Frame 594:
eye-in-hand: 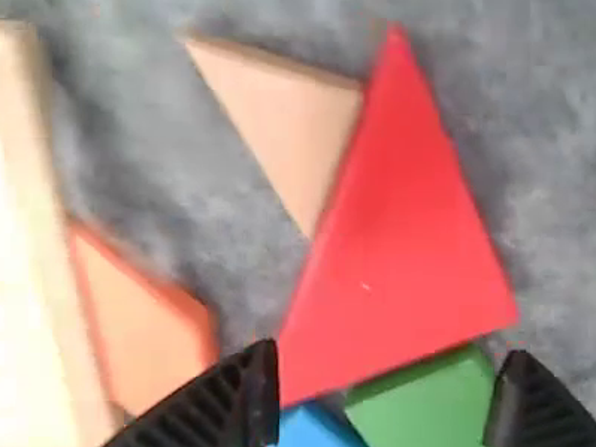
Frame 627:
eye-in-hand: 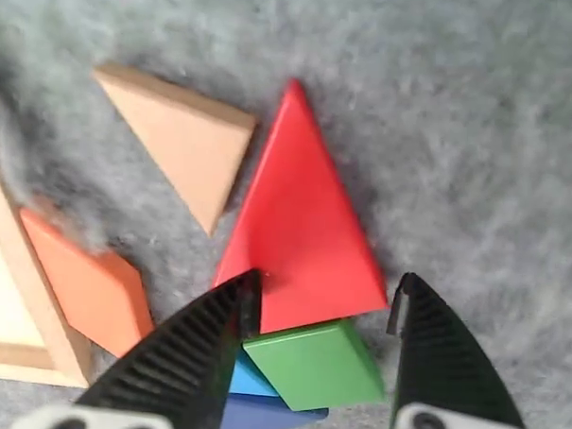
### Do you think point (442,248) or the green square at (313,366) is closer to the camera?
Point (442,248)

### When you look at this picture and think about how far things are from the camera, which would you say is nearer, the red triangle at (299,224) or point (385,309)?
The red triangle at (299,224)

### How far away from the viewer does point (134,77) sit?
8.8 centimeters

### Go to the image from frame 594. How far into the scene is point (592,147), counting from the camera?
13.8 centimeters

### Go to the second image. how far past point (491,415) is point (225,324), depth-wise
2.2 centimeters

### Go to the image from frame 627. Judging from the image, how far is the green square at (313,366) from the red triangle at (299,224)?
5.5 centimeters

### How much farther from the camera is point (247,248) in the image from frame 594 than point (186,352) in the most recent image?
6.3 centimeters

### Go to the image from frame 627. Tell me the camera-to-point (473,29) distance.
8.0 centimeters

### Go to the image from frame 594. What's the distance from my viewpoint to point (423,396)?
15.9 centimeters

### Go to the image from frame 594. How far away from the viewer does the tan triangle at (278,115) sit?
13.1 centimeters

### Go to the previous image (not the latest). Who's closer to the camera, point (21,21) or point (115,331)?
Point (21,21)

